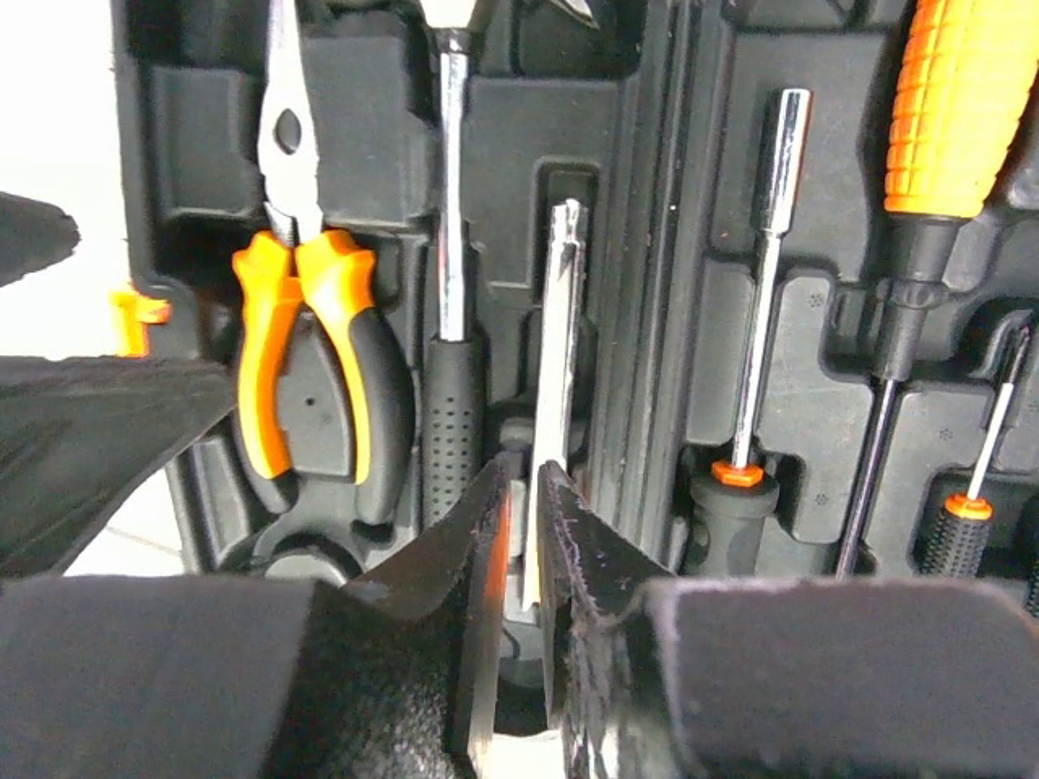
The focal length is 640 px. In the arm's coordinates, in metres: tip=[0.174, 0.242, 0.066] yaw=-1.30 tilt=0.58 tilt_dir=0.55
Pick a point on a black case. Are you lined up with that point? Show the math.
Black case: at (633, 117)
Spot straight below the gripper: (547, 420)
Error right in the picture ≈ 0.022 m
Error up in the picture ≈ 0.081 m
Picture right, in the arm's axes = (cos(yaw), sin(yaw)) = (cos(-1.30), sin(-1.30)) = (0.267, -0.964)
Picture up, in the arm's axes = (-sin(yaw), cos(yaw)) = (0.964, 0.267)
Move = error right × picture right + error up × picture up = 0.022 × (0.267, -0.964) + 0.081 × (0.964, 0.267) = (0.084, 0.000) m
Goal = tip + move = (0.174, 0.242) + (0.084, 0.000) = (0.258, 0.242) m
Distance to move = √(0.084² + 0.000²) = 0.084 m
Lined up (within 0.02 m)? 0.084 ≥ 0.02, so no
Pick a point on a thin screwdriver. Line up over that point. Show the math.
Thin screwdriver: at (971, 52)
Spot straight below the gripper: (547, 420)
Error right in the picture ≈ 0.094 m
Error up in the picture ≈ 0.092 m
Picture right, in the arm's axes = (cos(yaw), sin(yaw)) = (cos(-1.30), sin(-1.30)) = (0.267, -0.964)
Picture up, in the arm's axes = (-sin(yaw), cos(yaw)) = (0.964, 0.267)
Move = error right × picture right + error up × picture up = 0.094 × (0.267, -0.964) + 0.092 × (0.964, 0.267) = (0.114, -0.066) m
Goal = tip + move = (0.174, 0.242) + (0.114, -0.066) = (0.288, 0.176) m
Distance to move = √(0.114² + (-0.066)²) = 0.132 m
Lined up already (within 0.02 m)? 0.132 ≥ 0.02, so no
